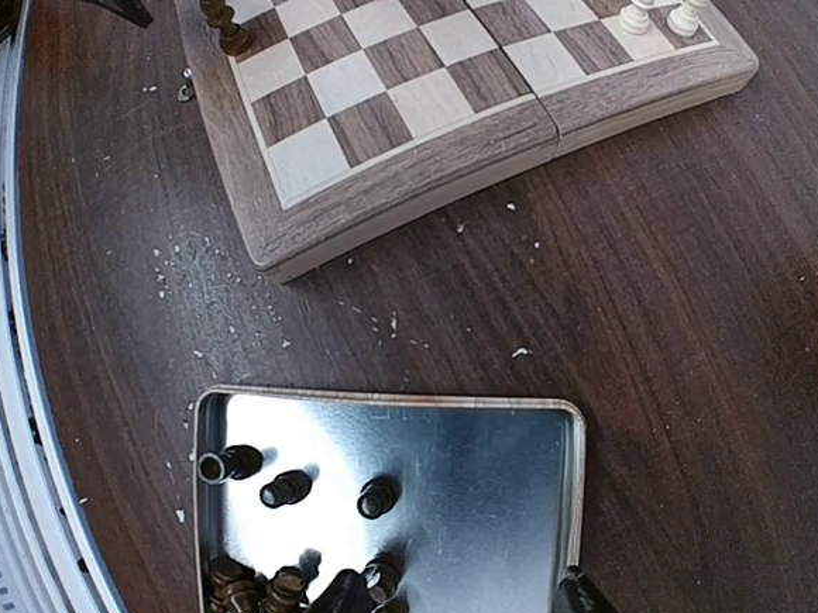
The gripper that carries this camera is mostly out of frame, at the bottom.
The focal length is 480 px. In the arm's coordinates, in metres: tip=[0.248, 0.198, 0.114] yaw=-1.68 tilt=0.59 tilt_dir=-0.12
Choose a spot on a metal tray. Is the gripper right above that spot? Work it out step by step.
Metal tray: pixel (483, 522)
Where the gripper would land: (457, 506)
Error right in the image: about 0.011 m
Error up in the image: about -0.007 m
Image right, in the arm's axes = (cos(yaw), sin(yaw)) = (cos(-1.68), sin(-1.68)) = (-0.109, -0.994)
Image up, in the arm's axes = (-sin(yaw), cos(yaw)) = (0.994, -0.109)
Move = error right * image right + error up * image up = 0.011 * (-0.109, -0.994) + (-0.007) * (0.994, -0.109) = (-0.008, -0.010) m
Target = tip + move = (0.248, 0.198) + (-0.008, -0.010) = (0.240, 0.188) m
Distance to move = sqrt((-0.008)^2 + (-0.010)^2) = 0.013 m
Lined up (within 0.02 m)? 0.013 < 0.02, so yes
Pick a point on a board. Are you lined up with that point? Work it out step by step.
Board: pixel (364, 113)
Where the gripper would land: (457, 506)
Error right in the image: about -0.039 m
Error up in the image: about 0.169 m
Image right, in the arm's axes = (cos(yaw), sin(yaw)) = (cos(-1.68), sin(-1.68)) = (-0.109, -0.994)
Image up, in the arm's axes = (-sin(yaw), cos(yaw)) = (0.994, -0.109)
Move = error right * image right + error up * image up = -0.039 * (-0.109, -0.994) + 0.169 * (0.994, -0.109) = (0.172, 0.020) m
Target = tip + move = (0.248, 0.198) + (0.172, 0.020) = (0.420, 0.218) m
Distance to move = sqrt(0.172^2 + 0.020^2) = 0.173 m
Lined up (within 0.02 m)? 0.173 >= 0.02, so no
